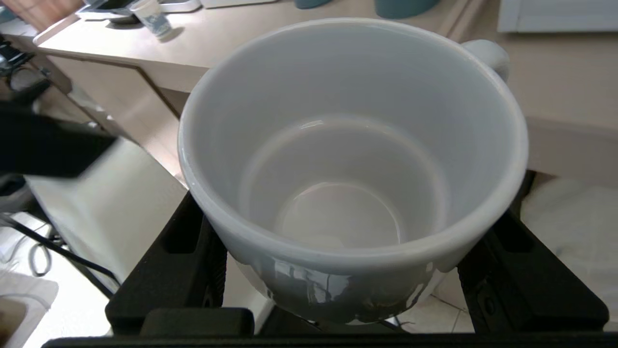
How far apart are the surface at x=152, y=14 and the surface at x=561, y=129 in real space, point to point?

about 92.7 cm

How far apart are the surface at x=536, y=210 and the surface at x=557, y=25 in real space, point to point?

about 35.3 cm

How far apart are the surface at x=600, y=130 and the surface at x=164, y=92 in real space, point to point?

about 94.2 cm

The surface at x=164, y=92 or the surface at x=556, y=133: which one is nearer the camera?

the surface at x=556, y=133

